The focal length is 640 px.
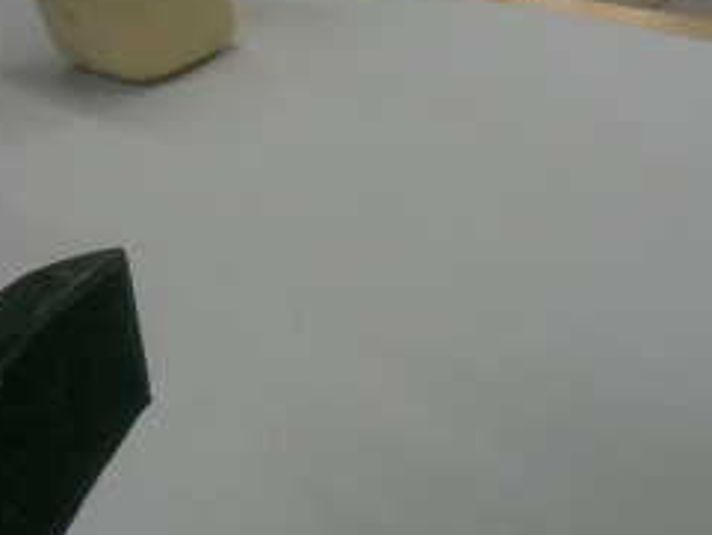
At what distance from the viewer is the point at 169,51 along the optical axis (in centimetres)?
35.7

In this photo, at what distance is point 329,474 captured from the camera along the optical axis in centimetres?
16.4

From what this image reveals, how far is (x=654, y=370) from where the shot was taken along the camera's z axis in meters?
0.177

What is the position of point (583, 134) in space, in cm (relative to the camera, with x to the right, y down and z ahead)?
(10.4, -6.1, 28.6)

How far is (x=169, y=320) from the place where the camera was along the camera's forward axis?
0.215 m

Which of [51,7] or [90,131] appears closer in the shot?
[90,131]

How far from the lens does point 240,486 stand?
0.164 metres

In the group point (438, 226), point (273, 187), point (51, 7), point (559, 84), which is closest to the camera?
point (438, 226)

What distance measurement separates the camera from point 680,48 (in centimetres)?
35.5

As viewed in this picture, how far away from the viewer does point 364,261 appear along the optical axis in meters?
0.229

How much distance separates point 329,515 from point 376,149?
17.7cm

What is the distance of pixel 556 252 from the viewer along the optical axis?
0.728 feet

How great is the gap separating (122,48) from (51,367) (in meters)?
0.312

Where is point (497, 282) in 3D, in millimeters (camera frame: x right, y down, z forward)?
(48, 5, 213)

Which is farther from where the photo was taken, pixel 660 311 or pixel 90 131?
pixel 90 131

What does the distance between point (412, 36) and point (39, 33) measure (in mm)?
245

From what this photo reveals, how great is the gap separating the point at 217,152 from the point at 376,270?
116mm

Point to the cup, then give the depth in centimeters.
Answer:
(140, 1), 33.3 centimeters
